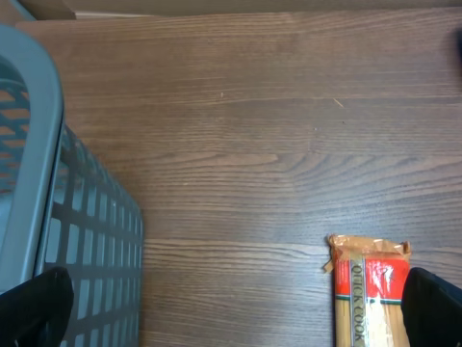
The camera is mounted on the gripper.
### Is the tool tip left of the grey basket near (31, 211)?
nope

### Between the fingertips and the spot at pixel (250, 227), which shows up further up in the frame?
the spot at pixel (250, 227)

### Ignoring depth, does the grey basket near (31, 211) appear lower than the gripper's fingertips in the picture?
nope

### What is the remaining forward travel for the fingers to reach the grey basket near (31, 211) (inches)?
2.2

